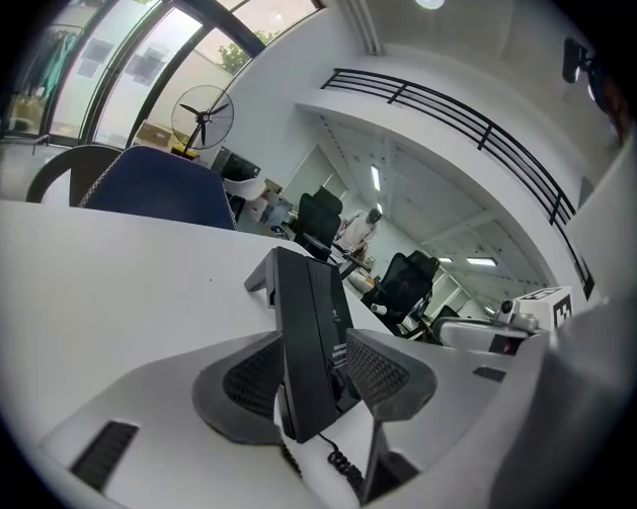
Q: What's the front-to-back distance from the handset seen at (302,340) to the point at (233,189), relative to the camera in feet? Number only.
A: 3.7
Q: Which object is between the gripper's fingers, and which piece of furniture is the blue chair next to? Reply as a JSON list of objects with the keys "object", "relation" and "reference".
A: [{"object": "black desk phone", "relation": "between", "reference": "gripper fingers"}, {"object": "blue chair", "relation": "next to", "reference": "white table"}]
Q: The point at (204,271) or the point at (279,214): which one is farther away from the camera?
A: point at (279,214)
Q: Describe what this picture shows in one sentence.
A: A gripper's two dark fingers are on either side of a black desk phone with a coiled cord at a white table, in an office with chairs, a fan, large windows and a person in the background.
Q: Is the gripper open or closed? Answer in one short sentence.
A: The gripper is partly open, with its fingers apart on either side of an object.
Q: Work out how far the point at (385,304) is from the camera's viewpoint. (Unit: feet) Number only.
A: 4.5
